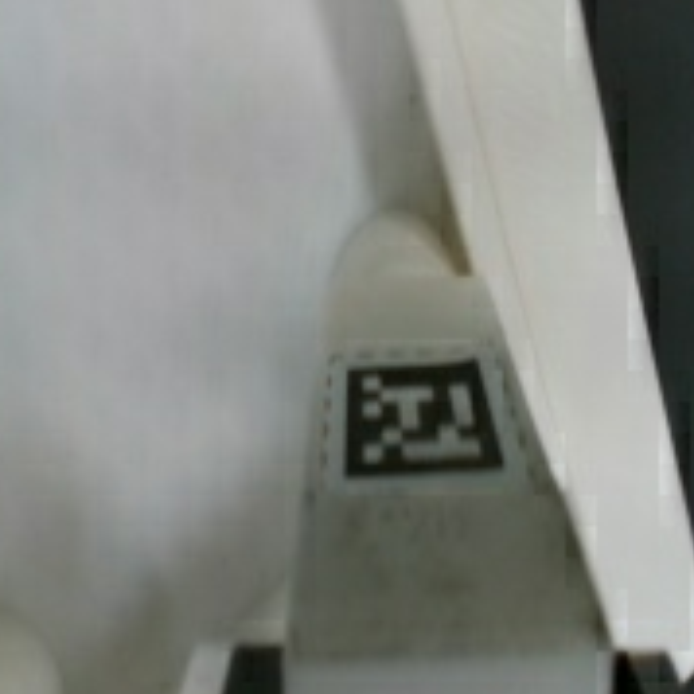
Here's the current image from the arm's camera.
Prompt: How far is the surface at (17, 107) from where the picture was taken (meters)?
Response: It's about 0.136 m away.

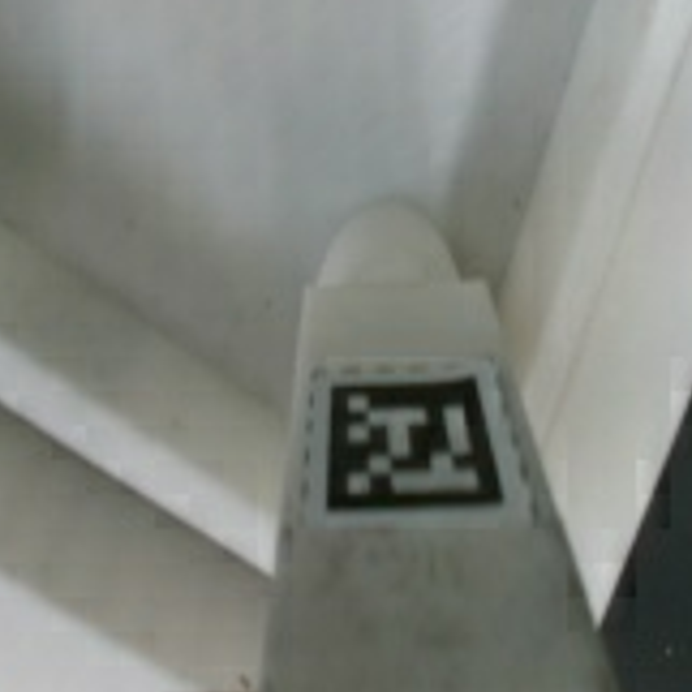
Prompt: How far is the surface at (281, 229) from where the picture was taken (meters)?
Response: It's about 0.143 m away.

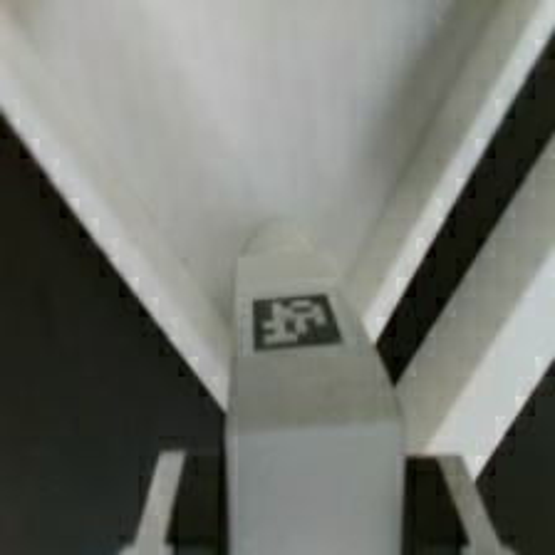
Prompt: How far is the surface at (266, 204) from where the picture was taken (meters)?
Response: It's about 0.150 m away.

